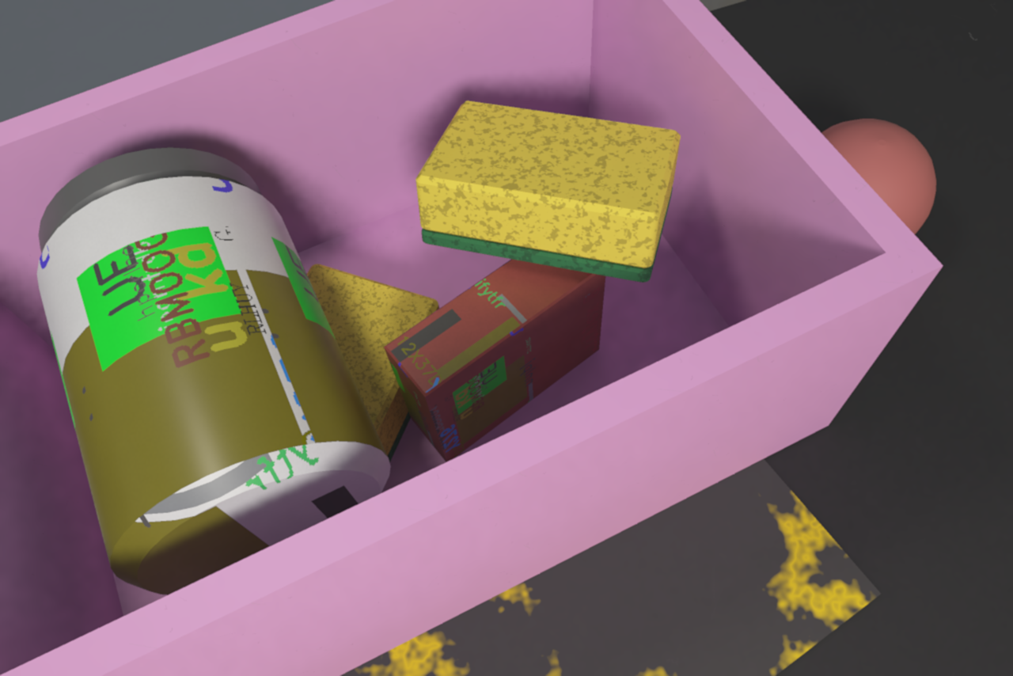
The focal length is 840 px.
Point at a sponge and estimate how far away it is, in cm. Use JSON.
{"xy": [549, 189], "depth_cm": 28.8}
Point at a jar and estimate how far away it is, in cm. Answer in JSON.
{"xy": [197, 367], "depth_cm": 24.3}
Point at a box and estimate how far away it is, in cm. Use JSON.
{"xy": [495, 350], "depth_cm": 30.1}
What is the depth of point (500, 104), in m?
0.387
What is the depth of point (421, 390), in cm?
29.2
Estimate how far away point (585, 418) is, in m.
0.229
